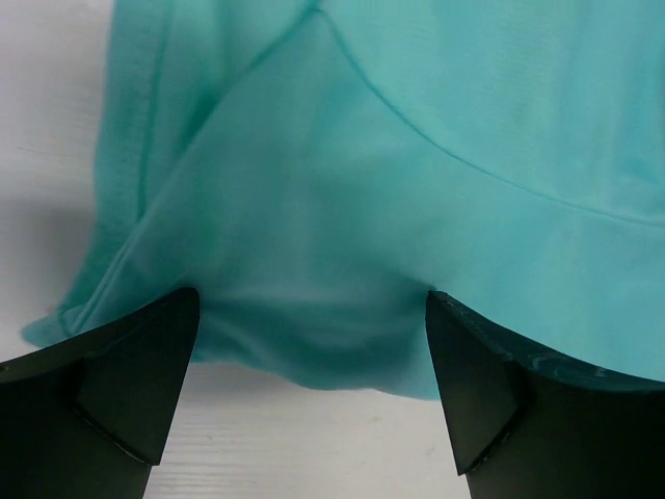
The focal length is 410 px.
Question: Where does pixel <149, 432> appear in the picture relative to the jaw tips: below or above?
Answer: In the picture, pixel <149, 432> is below the jaw tips.

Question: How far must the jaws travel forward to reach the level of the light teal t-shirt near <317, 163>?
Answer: About 2.8 centimetres, forward only.

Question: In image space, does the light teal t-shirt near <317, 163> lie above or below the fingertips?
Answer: In the picture, the light teal t-shirt near <317, 163> is above the fingertips.

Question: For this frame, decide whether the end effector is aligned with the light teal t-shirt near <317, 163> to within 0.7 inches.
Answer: No.

